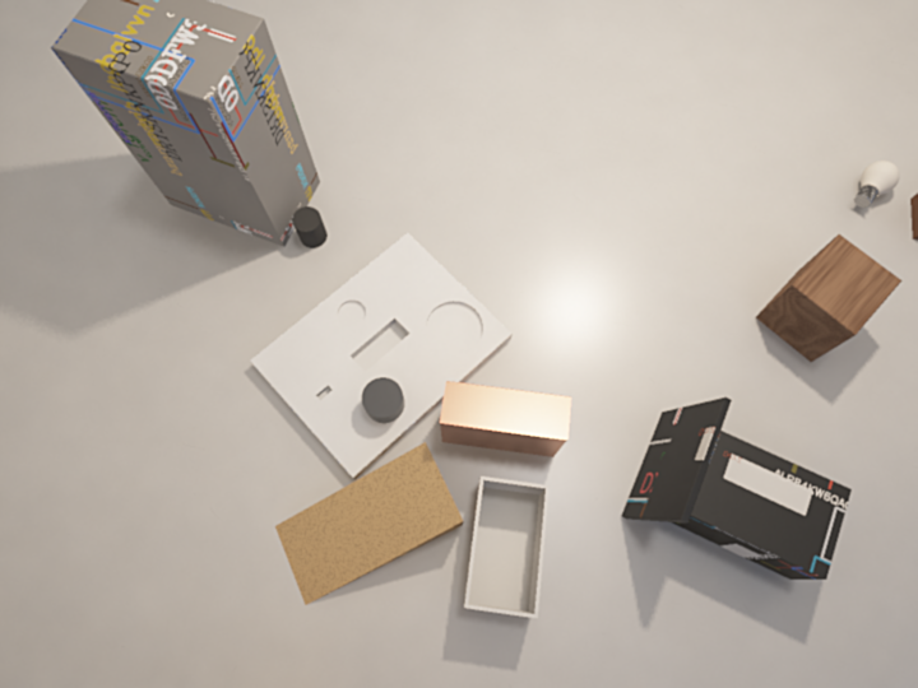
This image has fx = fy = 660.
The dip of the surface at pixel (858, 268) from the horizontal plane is 0 degrees.
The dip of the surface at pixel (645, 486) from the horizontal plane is 75 degrees.
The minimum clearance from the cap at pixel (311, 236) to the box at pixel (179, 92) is 0.006 metres.
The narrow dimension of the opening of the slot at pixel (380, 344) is 0.018 metres.
